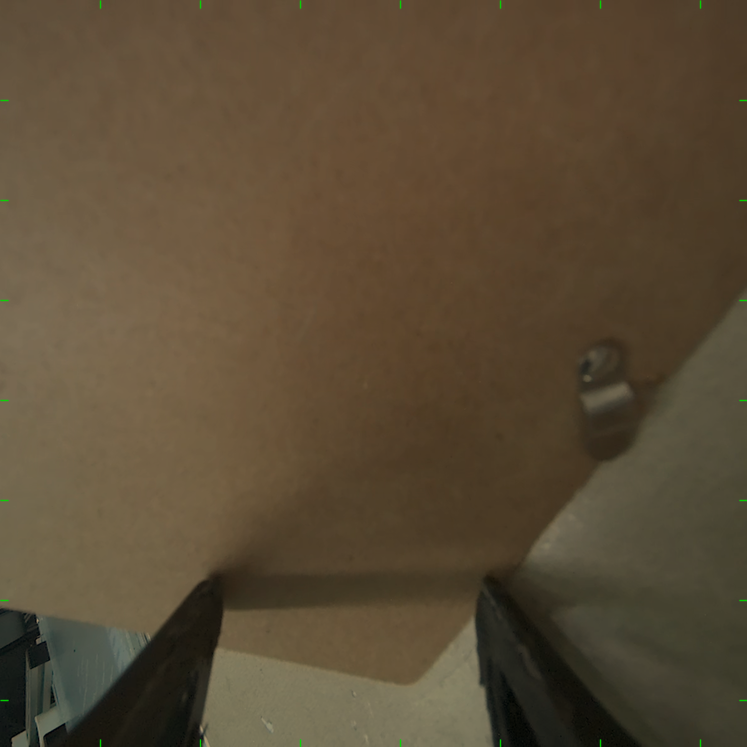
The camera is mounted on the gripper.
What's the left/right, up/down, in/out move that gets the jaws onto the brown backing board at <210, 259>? 1.9 cm left, 7.4 cm up and 0.2 cm back to get there.
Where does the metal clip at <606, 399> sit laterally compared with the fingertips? About 4.5 cm right, I think.
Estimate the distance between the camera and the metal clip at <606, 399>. It's about 7.1 cm away.
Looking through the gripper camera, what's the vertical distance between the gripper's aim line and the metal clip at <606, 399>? Go 5.1 cm up.
